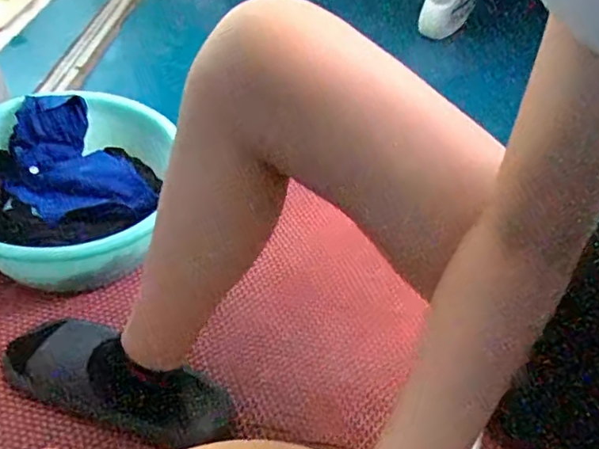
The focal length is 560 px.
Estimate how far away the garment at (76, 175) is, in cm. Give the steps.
Opposite edges: (5, 187), (157, 188)
Real span ~ 21.7 cm
Span in the image = sqrt((157 - 5)**2 + (188 - 187)**2) = 152 px
Distance from the camera = focal length * real span / span in the image = 560 * 21.7 / 152 = 79.9 cm
